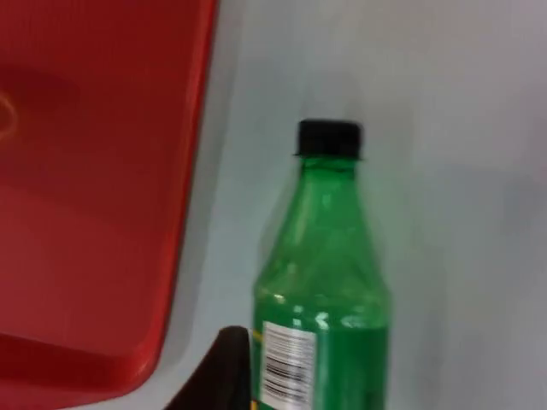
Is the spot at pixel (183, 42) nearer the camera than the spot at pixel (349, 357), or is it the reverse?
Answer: the spot at pixel (349, 357)
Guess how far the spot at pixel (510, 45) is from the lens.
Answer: 9.8 inches
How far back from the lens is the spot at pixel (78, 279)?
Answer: 10.4 inches
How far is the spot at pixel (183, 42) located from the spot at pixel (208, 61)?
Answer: 0.6 inches
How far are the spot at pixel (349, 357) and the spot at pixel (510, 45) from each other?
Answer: 6.5 inches
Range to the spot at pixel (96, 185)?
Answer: 10.4 inches
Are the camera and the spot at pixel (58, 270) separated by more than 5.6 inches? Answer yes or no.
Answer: yes
